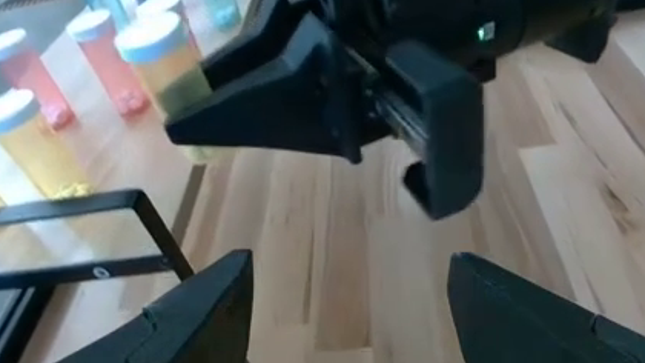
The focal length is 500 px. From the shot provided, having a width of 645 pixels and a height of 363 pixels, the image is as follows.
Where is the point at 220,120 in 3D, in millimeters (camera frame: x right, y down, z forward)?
(-38, -22, 184)

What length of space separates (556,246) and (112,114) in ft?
1.029

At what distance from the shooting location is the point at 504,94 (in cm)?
48.8

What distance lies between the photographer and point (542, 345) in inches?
2.84

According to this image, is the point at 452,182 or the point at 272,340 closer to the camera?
the point at 452,182

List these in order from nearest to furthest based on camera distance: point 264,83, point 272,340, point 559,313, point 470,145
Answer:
point 559,313, point 470,145, point 264,83, point 272,340

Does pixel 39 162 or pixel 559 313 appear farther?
pixel 39 162

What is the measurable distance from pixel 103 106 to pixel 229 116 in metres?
0.190

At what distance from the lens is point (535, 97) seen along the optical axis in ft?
1.560

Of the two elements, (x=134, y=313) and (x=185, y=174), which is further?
(x=134, y=313)

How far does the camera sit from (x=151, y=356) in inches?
2.38

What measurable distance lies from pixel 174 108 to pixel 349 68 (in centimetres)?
6.7

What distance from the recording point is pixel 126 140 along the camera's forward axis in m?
0.294

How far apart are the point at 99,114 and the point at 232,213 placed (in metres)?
0.156

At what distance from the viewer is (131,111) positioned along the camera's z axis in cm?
31.6

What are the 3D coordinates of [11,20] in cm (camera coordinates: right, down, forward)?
(-248.8, -128.4, 392.6)

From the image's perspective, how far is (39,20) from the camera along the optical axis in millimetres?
3770

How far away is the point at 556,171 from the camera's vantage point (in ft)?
1.308

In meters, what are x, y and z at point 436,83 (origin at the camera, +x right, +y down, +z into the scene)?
(0.030, -0.026, 0.134)

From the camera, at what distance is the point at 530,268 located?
0.338 meters

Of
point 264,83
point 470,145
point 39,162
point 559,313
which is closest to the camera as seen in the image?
point 559,313

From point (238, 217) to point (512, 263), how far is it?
0.748 feet

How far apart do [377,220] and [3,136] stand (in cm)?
26.7
